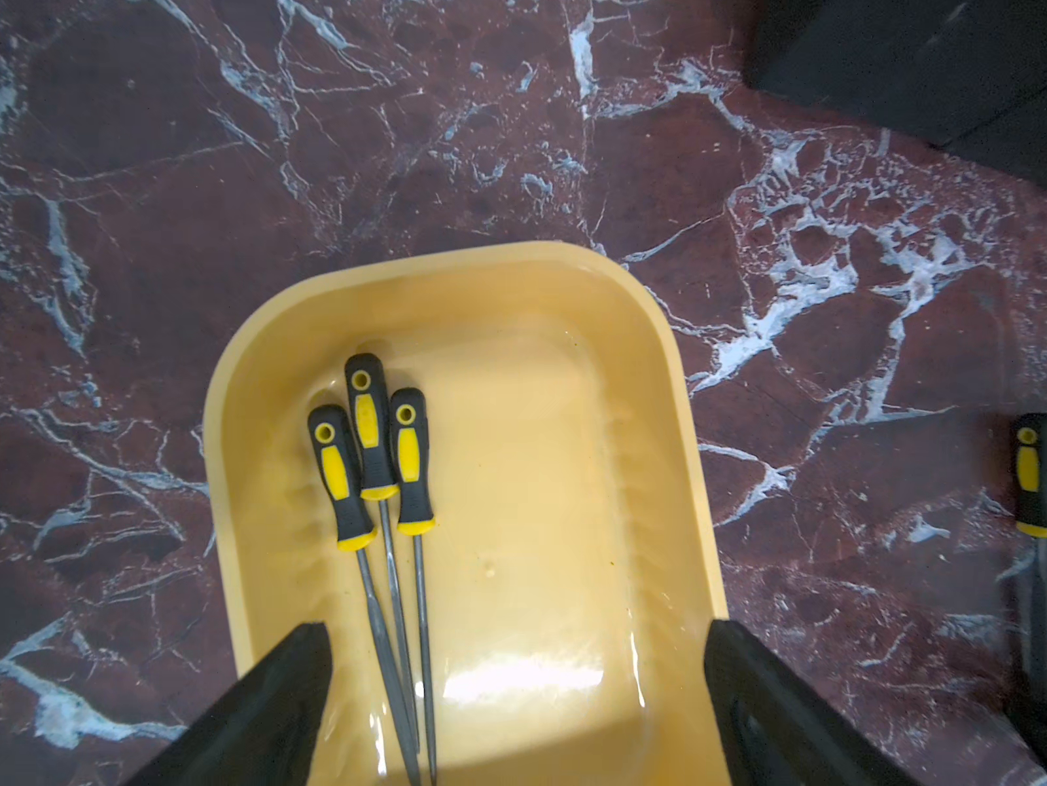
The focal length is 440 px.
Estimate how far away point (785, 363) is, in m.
0.236
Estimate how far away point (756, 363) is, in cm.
23.4
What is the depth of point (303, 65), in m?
0.214
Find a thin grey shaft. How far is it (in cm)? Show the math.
Pixel: (384, 514)
Edges: (382, 500), (418, 751)
Size in pixels = sqrt((418 - 382)^2 + (751 - 500)^2) = 254 px
Physical size: about 11.0 cm
Distance = focal length * physical size / size in pixels = 440 * 11.0 / 254 = 19.1 cm
